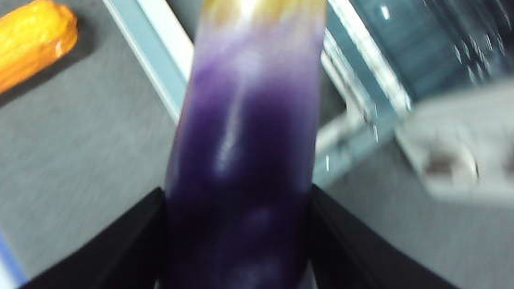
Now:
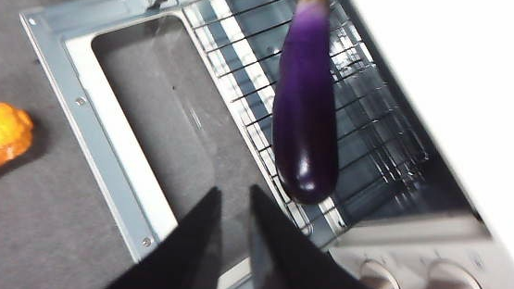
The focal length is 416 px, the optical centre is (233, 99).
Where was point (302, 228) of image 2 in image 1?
[365, 113]
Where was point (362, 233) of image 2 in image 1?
[434, 109]
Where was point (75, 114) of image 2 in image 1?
[116, 4]
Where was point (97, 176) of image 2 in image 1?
[147, 68]
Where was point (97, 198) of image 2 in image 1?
[151, 93]
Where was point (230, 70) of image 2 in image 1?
out of view
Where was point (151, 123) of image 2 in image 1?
[196, 15]
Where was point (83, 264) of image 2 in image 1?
[145, 155]
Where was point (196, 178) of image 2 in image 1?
hidden
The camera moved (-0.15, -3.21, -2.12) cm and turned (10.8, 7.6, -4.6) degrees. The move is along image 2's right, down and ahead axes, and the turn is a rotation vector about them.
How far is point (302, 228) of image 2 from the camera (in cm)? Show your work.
Match in image 1: (365, 113)
Lens distortion: small
Corrected for the turn = (365, 113) rotated by (-10.8, -7.6, 4.6) degrees = (304, 200)
Parallax in y = 200 - 228 = -28 px
Pixels from centre = 200 - 99 = 101 px
Depth = (focal length * move down - pixels from centre * move ahead) / parallax = (416 * (-3.21) - 101 * (-2.12)) / (-28) = (-1335.36 - (-214.12)) / (-28) = -1121.24 / (-28) = 40.0 cm
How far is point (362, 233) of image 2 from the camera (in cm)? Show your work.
Match in image 1: (434, 109)
Lens distortion: small
Corrected for the turn = (434, 109) rotated by (-10.8, -7.6, 4.6) degrees = (369, 200)
Parallax in y = 200 - 233 = -33 px
Pixels from centre = 200 - 99 = 101 px
Depth = (focal length * move down - pixels from centre * move ahead) / parallax = (416 * (-3.21) - 101 * (-2.12)) / (-33) = (-1335.36 - (-214.12)) / (-33) = -1121.24 / (-33) = 34.0 cm
